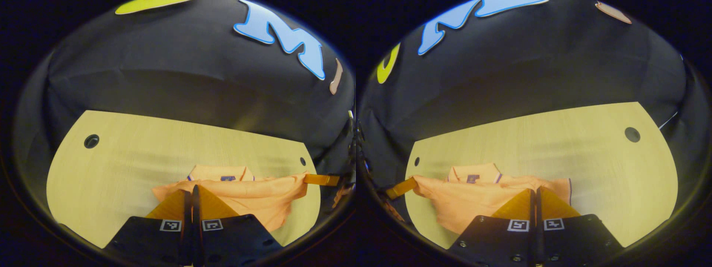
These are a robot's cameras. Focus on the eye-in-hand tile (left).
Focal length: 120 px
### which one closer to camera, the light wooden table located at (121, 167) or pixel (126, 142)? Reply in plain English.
Depth-wise, of the light wooden table located at (121, 167) and pixel (126, 142), the nearer is the light wooden table located at (121, 167).

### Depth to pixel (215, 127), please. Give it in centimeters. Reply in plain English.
Seen from the camera, pixel (215, 127) lies at a depth of 45.8 cm.

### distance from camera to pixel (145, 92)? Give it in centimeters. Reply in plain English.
Along the camera's viewing axis, pixel (145, 92) is 35.5 cm out.

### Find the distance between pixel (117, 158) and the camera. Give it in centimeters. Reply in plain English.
In camera coordinates, pixel (117, 158) has a depth of 31.7 cm.

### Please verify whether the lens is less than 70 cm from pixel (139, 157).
Yes.

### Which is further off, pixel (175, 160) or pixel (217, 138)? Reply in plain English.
Between pixel (217, 138) and pixel (175, 160), the one that lies farther from the camera is pixel (217, 138).

